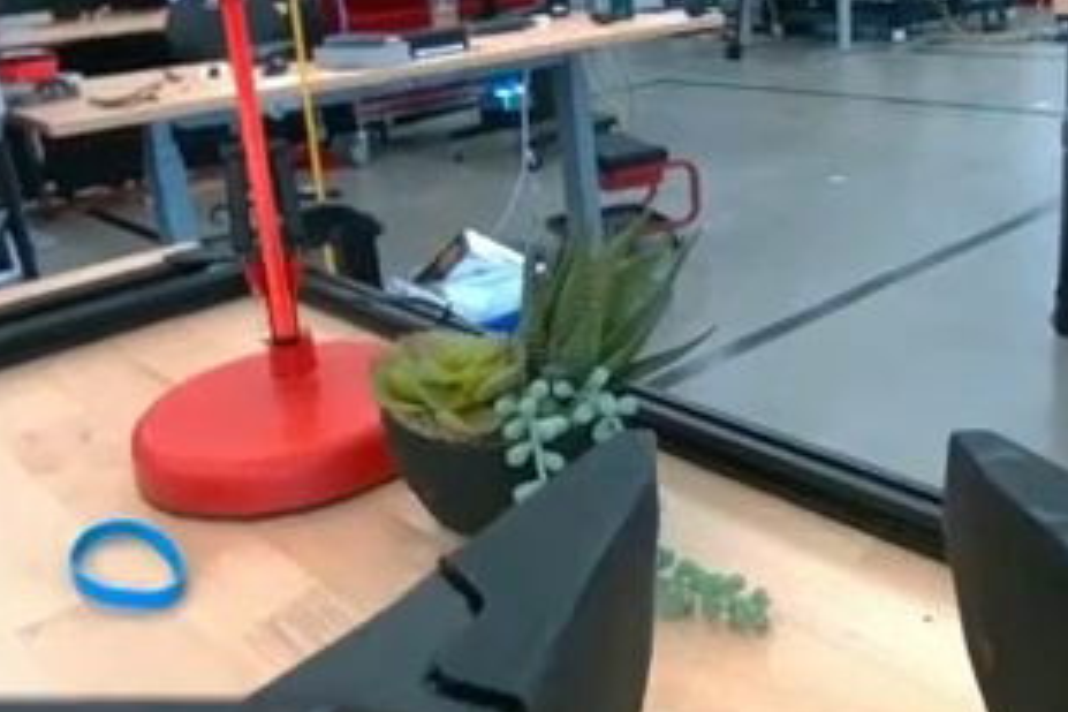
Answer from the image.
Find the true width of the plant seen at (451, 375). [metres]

Approximately 0.057 metres.

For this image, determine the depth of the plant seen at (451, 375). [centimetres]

Approximately 43.7 centimetres.

